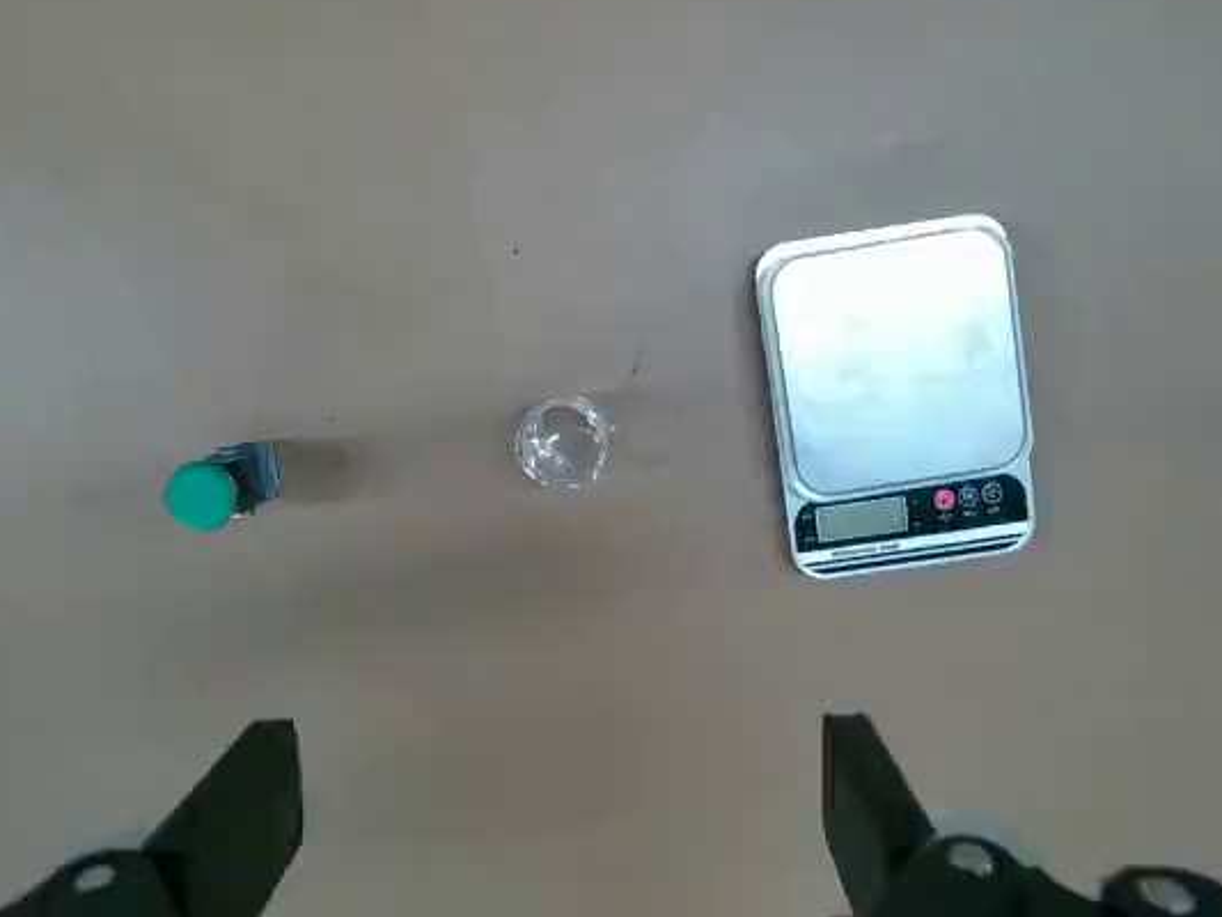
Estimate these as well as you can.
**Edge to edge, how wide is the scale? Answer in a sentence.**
The width across the scale works out to 14.4 cm.

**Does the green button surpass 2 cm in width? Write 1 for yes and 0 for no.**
1

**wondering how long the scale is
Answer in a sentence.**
At full length, the scale measures close to 20.2 cm.

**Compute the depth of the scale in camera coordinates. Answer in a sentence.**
From the viewpoint of this photo, the scale is 50.4 cm away.

